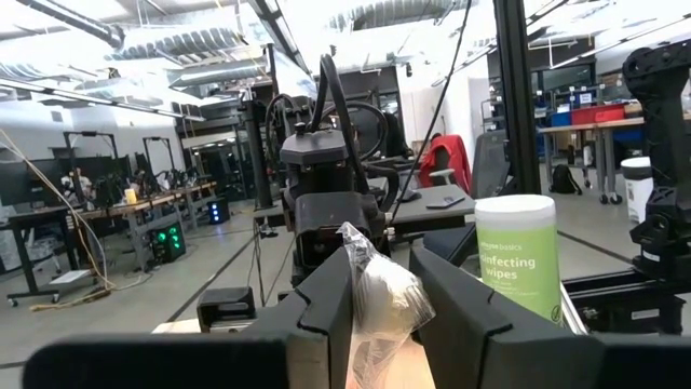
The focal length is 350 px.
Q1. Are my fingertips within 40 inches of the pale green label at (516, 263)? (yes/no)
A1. yes

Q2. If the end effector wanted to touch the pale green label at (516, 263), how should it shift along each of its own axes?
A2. right by 8.6 inches, down by 7.5 inches, forward by 12.6 inches

